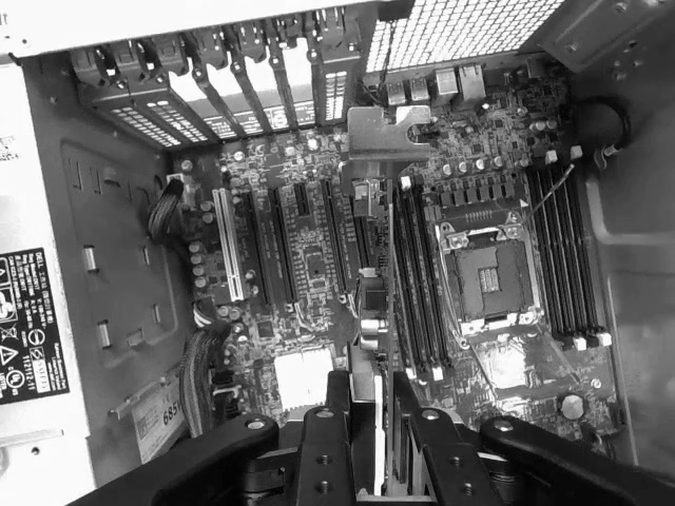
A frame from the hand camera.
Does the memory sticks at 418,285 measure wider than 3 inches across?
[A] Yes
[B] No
B
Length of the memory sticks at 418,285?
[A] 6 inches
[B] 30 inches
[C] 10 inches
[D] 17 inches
A
